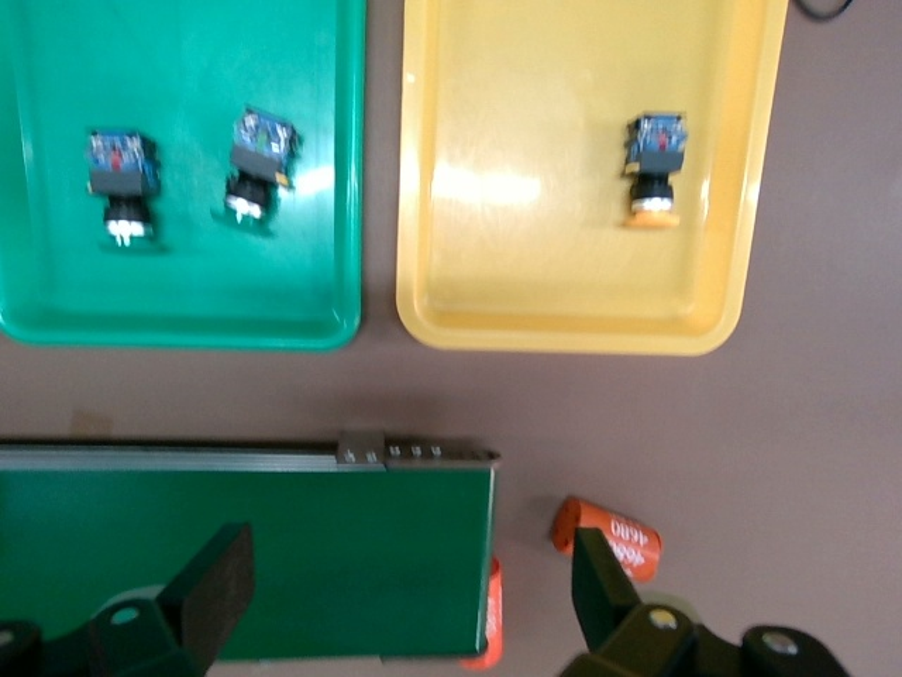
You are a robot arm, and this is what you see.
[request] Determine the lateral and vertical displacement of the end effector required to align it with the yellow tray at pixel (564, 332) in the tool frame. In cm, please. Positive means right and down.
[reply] (+9.7, -3.7)
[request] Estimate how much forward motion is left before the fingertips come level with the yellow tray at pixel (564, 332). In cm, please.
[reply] 25.7
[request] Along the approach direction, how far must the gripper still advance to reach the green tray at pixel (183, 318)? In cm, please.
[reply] 24.7
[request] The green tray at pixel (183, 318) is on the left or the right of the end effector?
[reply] left
